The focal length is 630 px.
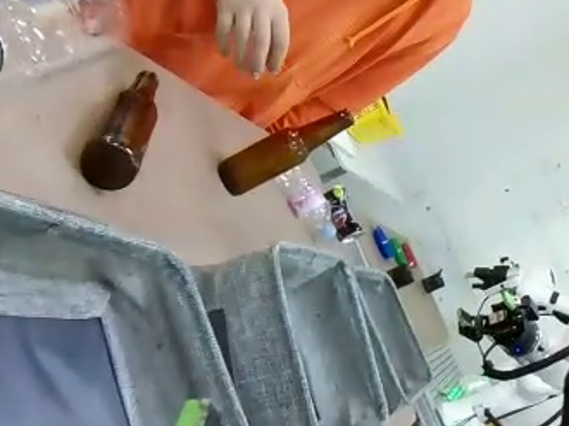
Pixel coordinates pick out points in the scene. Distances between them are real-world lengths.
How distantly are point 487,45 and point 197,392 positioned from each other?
10.382 ft

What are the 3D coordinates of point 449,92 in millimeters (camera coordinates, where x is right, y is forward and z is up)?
(989, 3668, 742)

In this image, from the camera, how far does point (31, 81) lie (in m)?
0.53

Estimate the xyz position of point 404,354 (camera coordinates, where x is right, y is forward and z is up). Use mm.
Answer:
(217, 1112, -260)

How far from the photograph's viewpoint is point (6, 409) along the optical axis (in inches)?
13.46

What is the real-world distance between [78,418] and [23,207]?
0.16 m

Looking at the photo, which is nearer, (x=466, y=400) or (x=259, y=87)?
(x=259, y=87)

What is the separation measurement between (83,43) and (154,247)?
0.683ft

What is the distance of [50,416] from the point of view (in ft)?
1.22

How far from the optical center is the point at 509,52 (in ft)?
11.00

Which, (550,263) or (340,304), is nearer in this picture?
(340,304)

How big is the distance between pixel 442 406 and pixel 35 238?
75.80 inches

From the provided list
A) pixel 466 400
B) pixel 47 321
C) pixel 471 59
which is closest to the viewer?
pixel 47 321

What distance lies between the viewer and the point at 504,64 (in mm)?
3497

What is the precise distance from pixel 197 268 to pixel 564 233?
10.523ft

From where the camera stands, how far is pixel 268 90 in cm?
102.5

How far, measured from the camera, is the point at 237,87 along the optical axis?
993mm

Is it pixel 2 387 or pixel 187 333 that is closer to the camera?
pixel 2 387

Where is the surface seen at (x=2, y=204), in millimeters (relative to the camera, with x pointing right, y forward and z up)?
(-151, 312, 5)

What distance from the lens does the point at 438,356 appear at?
2472 mm

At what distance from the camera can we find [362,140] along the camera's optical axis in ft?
7.89

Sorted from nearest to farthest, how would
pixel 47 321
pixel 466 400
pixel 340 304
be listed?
1. pixel 47 321
2. pixel 340 304
3. pixel 466 400

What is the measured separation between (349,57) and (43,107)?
0.58 meters
